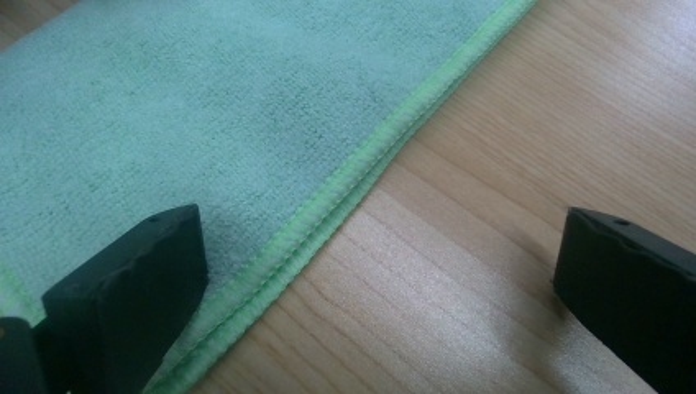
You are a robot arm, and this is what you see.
<question>What distance is there between the spot at pixel (77, 73) and the stitched hem at (361, 176)?</question>
<answer>About 10cm.</answer>
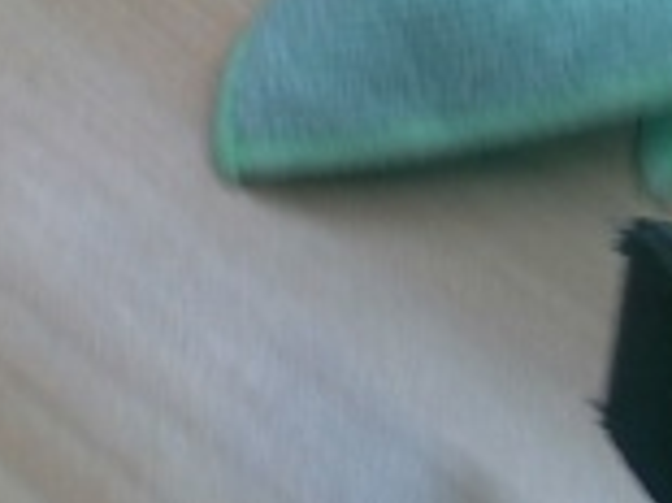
<question>What distance is there between the spot at pixel (15, 227) and the spot at pixel (622, 153)?</question>
<answer>About 11cm.</answer>
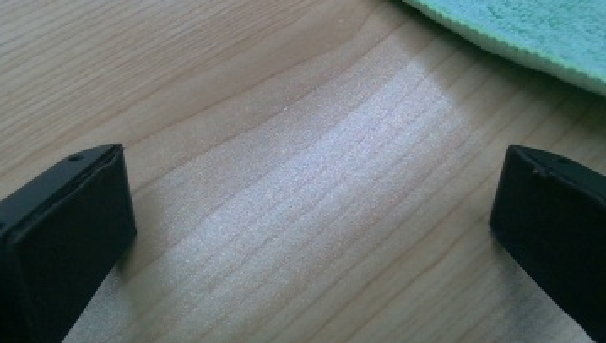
<question>What distance is there between the cloth at (539, 12) and the spot at pixel (129, 146)?</question>
<answer>About 14cm.</answer>
